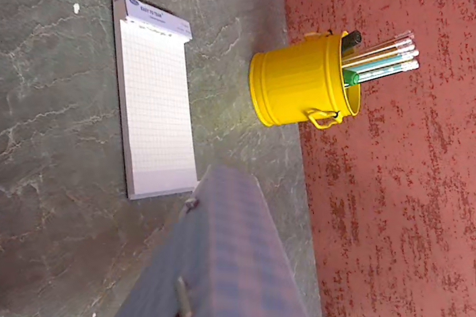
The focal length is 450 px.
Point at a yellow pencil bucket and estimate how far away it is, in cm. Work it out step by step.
Pixel: (294, 76)
Edges: (252, 97), (342, 75)
Apparent size = sqrt((342 - 252)^2 + (97 - 75)^2) = 93 px
True size ≈ 11.2 cm
Depth = focal length * true size / apparent size = 450 * 11.2 / 93 = 54.2 cm
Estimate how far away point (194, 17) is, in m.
0.472
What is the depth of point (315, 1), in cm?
75.7
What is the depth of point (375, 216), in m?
0.734
